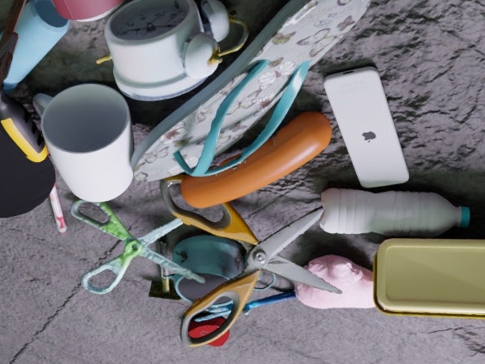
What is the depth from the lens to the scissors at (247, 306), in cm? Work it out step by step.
Opposite edges: (195, 317), (296, 296)
Real size across the line of sight ≈ 12.2 cm
Size in the image = √((296 − 195)² + (317 − 296)²) = 103 px
Focal length ≈ 770 px
Distance = focal length × real size / size in the image = 770 × 12.2 / 103 = 91.2 cm
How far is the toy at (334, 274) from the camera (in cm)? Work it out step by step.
Opposite edges: (294, 284), (373, 284)
Real size across the line of sight ≈ 8.7 cm
Size in the image = 373 − 294 = 79 px
Distance = focal length × real size / size in the image = 770 × 8.7 / 79 = 84.8 cm
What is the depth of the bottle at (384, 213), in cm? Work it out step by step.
Opposite edges: (323, 210), (469, 215)
Real size across the line of sight ≈ 14.2 cm
Size in the image = √((469 − 323)² + (215 − 210)²) = 146 px
Distance = focal length × real size / size in the image = 770 × 14.2 / 146 = 74.9 cm
